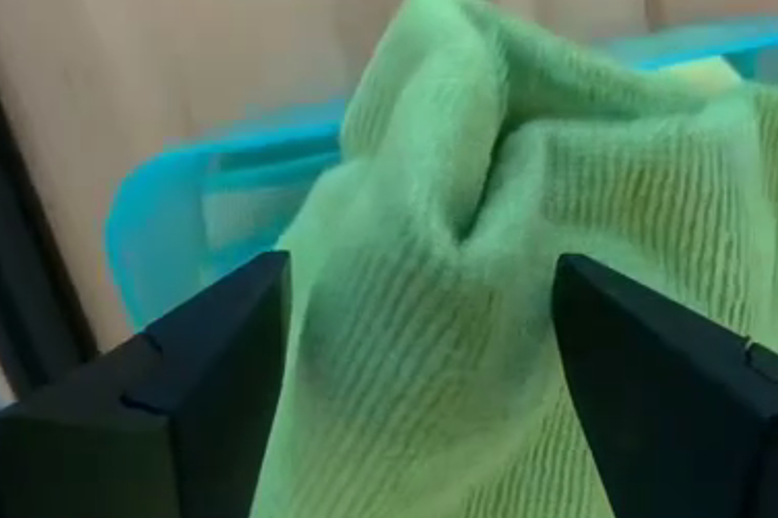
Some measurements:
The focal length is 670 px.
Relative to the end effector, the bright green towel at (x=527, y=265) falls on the right.
